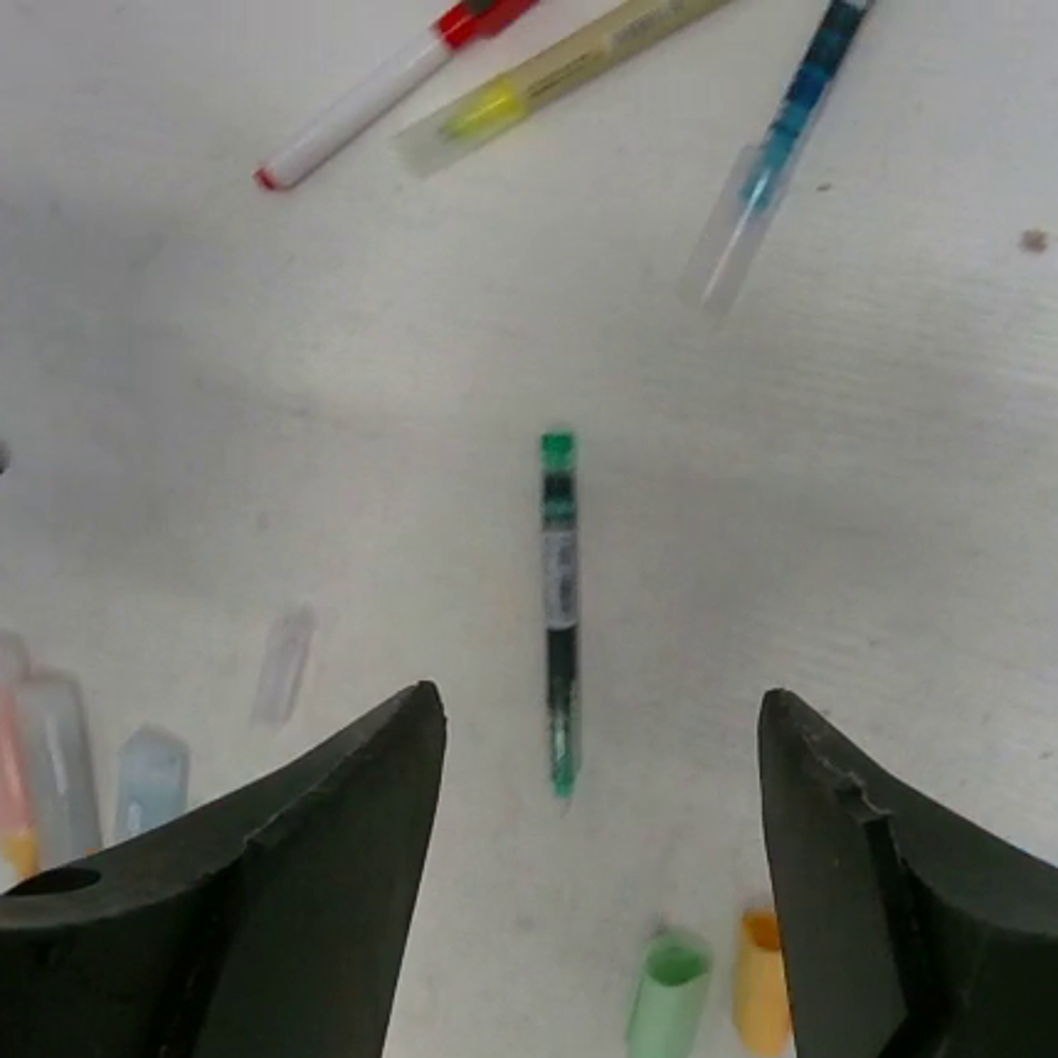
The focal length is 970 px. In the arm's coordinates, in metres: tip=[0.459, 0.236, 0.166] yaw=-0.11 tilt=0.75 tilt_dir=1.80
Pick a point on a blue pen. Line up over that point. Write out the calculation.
Blue pen: at (741, 220)
Spot straight below the gripper: (765, 578)
Error right in the picture: about -0.008 m
Error up in the picture: about 0.100 m
Picture right, in the arm's axes = (cos(yaw), sin(yaw)) = (cos(-0.11), sin(-0.11)) = (0.994, -0.110)
Picture up, in the arm's axes = (-sin(yaw), cos(yaw)) = (0.110, 0.994)
Move = error right * picture right + error up * picture up = -0.008 * (0.994, -0.110) + 0.100 * (0.110, 0.994) = (0.003, 0.100) m
Goal = tip + move = (0.459, 0.236) + (0.003, 0.100) = (0.462, 0.336) m
Distance to move = sqrt(0.003^2 + 0.100^2) = 0.100 m
Lined up before moving (within 0.02 m)? 0.100 >= 0.02, so no
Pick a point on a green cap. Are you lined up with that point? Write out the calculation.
Green cap: at (674, 985)
Spot straight below the gripper: (765, 578)
Error right in the picture: about -0.022 m
Error up in the picture: about -0.128 m
Picture right, in the arm's axes = (cos(yaw), sin(yaw)) = (cos(-0.11), sin(-0.11)) = (0.994, -0.110)
Picture up, in the arm's axes = (-sin(yaw), cos(yaw)) = (0.110, 0.994)
Move = error right * picture right + error up * picture up = -0.022 * (0.994, -0.110) + (-0.128) * (0.110, 0.994) = (-0.036, -0.125) m
Goal = tip + move = (0.459, 0.236) + (-0.036, -0.125) = (0.423, 0.111) m
Distance to move = sqrt((-0.036)^2 + (-0.125)^2) = 0.130 m
Lined up (within 0.02 m)? 0.130 >= 0.02, so no
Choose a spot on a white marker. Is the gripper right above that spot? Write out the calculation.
White marker: at (334, 129)
Spot straight below the gripper: (765, 578)
Error right in the picture: about -0.130 m
Error up in the picture: about 0.131 m
Picture right, in the arm's axes = (cos(yaw), sin(yaw)) = (cos(-0.11), sin(-0.11)) = (0.994, -0.110)
Picture up, in the arm's axes = (-sin(yaw), cos(yaw)) = (0.110, 0.994)
Move = error right * picture right + error up * picture up = -0.130 * (0.994, -0.110) + 0.131 * (0.110, 0.994) = (-0.115, 0.145) m
Goal = tip + move = (0.459, 0.236) + (-0.115, 0.145) = (0.344, 0.381) m
Distance to move = sqrt((-0.115)^2 + 0.145^2) = 0.185 m
Lined up (within 0.02 m)? 0.185 >= 0.02, so no
